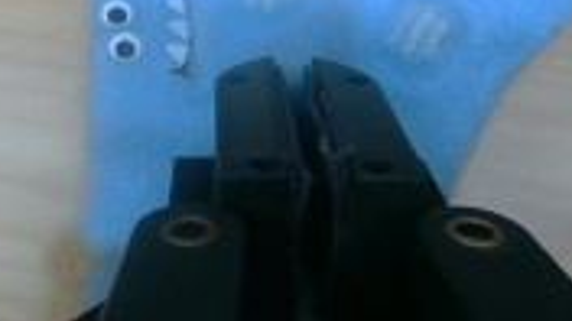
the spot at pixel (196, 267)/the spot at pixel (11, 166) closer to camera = spot at pixel (196, 267)
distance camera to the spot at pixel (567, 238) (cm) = 19
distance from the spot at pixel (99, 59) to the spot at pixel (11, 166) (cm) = 4
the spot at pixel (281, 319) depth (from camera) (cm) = 9
